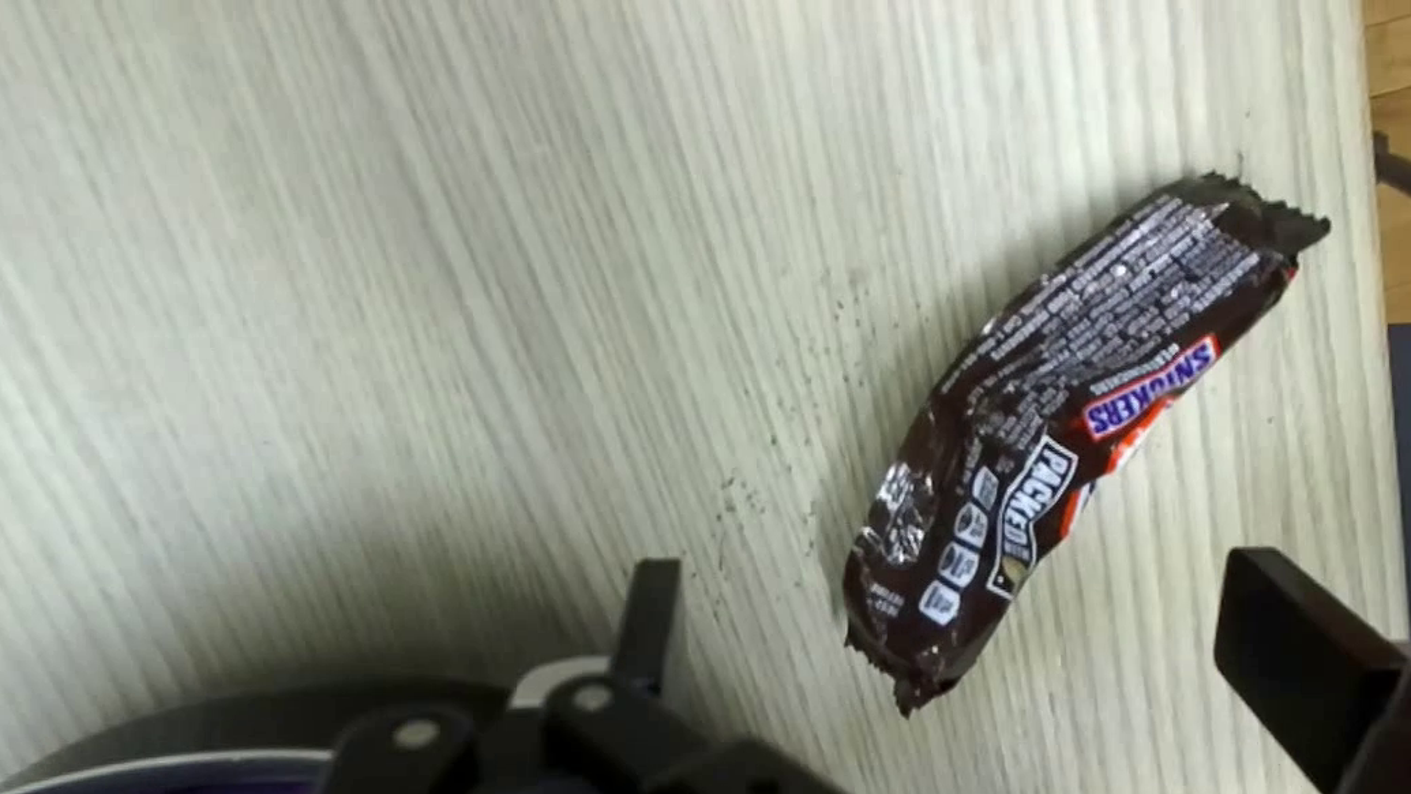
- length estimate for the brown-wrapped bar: 123 mm.
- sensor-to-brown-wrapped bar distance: 204 mm.
